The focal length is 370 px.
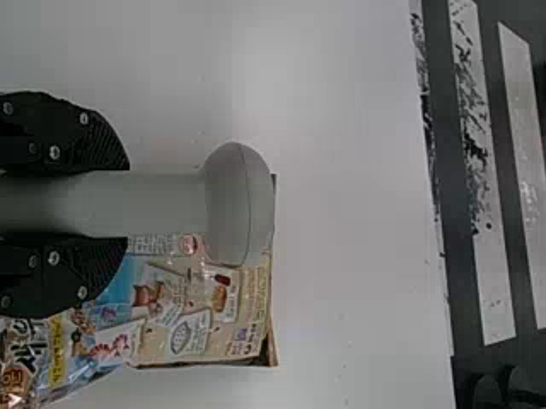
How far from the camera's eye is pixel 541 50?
11.303ft

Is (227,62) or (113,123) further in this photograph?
(227,62)

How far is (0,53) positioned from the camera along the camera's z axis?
244 millimetres

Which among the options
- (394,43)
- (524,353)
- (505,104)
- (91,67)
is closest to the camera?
(91,67)

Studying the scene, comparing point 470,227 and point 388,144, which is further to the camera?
point 470,227

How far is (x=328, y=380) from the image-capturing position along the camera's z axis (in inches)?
15.53

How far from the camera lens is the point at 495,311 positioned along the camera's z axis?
228.2cm

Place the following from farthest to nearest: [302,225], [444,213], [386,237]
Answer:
[444,213]
[386,237]
[302,225]

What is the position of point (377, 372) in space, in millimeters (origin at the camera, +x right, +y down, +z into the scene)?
(122, 197, 444)

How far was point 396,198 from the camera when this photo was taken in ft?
1.68

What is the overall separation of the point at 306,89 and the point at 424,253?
282 millimetres

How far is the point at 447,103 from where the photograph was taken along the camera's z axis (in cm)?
226.5

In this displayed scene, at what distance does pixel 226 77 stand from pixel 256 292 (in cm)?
21.3

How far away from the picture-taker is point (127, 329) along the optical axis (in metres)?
0.22

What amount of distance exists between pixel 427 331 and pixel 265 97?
14.85 inches

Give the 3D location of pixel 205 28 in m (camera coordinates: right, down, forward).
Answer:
(-0.067, -0.175, 0.360)

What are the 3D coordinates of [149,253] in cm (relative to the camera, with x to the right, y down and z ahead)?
(-7.8, 3.1, 22.9)

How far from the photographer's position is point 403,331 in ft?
1.59

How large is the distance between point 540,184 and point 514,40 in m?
1.17

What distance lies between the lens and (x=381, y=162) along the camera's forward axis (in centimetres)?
50.2

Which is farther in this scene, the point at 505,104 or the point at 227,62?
the point at 505,104

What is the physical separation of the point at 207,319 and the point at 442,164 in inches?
84.35

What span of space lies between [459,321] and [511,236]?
877 mm
